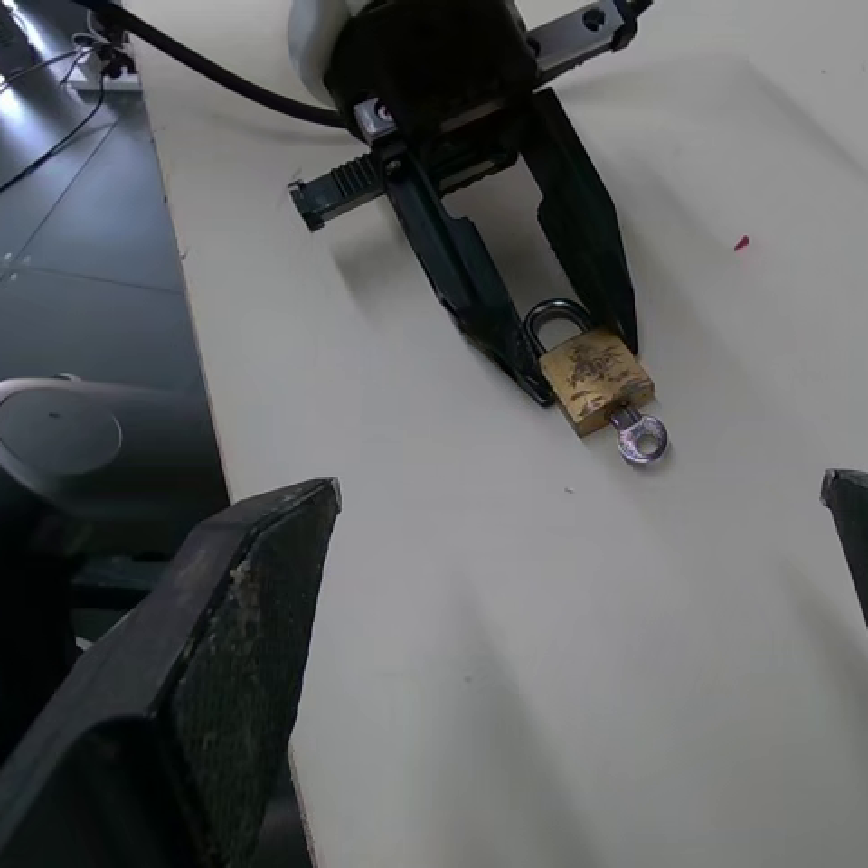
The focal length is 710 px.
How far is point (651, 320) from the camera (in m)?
0.209
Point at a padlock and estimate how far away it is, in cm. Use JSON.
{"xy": [601, 387], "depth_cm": 19.4}
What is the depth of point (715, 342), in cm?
20.4
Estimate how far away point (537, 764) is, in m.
0.158
